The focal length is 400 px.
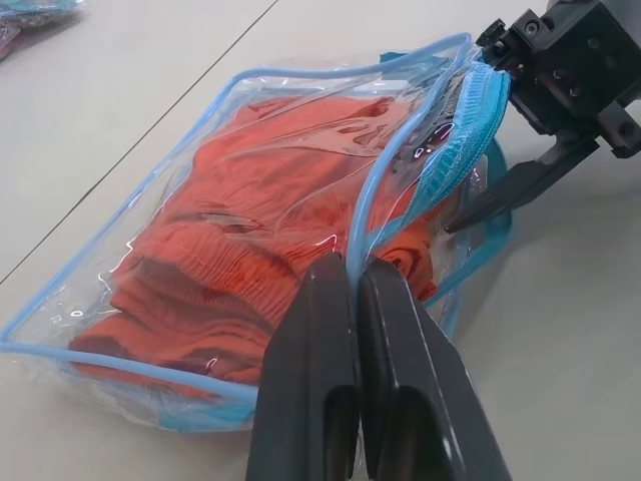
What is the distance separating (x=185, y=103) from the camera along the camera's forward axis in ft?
1.098

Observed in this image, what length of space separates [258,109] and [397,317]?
6.97 inches

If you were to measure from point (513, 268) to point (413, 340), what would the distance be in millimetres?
154

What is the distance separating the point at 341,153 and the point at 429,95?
38 mm

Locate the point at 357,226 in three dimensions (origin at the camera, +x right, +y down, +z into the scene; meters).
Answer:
(0.008, -0.003, 0.091)

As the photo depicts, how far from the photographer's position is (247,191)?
0.543ft

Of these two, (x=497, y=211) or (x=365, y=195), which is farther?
(x=497, y=211)

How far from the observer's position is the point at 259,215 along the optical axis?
0.501 feet

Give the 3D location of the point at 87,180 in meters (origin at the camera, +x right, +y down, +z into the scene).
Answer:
(-0.184, -0.048, 0.307)

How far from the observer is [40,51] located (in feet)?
1.468

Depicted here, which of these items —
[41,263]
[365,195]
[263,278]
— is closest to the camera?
[365,195]

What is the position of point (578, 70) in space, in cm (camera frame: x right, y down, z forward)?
(10.4, -6.9, 15.6)

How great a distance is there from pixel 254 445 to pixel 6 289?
27.0cm

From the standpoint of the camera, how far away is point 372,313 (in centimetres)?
7.0

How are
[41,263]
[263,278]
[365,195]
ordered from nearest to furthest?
[365,195]
[263,278]
[41,263]

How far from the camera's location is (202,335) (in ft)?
0.487

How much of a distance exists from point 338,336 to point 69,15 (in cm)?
60.2

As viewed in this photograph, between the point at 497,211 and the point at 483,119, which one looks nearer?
the point at 483,119

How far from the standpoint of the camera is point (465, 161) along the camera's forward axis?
11.1 cm

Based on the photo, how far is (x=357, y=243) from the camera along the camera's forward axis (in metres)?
0.088

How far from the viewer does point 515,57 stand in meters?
0.167

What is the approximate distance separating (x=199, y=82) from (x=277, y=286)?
0.283 meters
